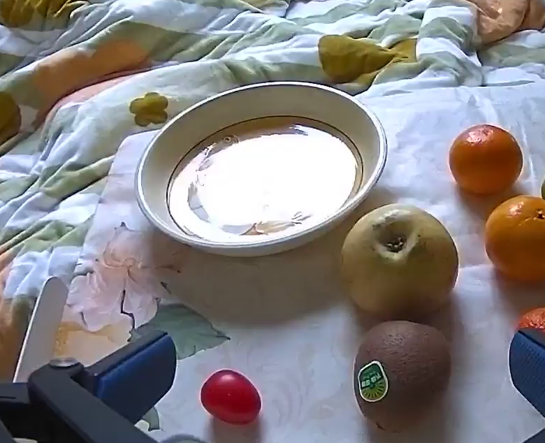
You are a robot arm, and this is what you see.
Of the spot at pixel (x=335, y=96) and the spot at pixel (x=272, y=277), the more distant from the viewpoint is the spot at pixel (x=335, y=96).
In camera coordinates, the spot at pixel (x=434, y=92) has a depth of 0.481 metres.
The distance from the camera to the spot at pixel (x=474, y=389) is 0.264 metres.
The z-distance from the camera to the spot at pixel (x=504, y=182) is 0.348 metres.
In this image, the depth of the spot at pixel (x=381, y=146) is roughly 0.367 metres.
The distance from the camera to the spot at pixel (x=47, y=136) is 0.847 metres.
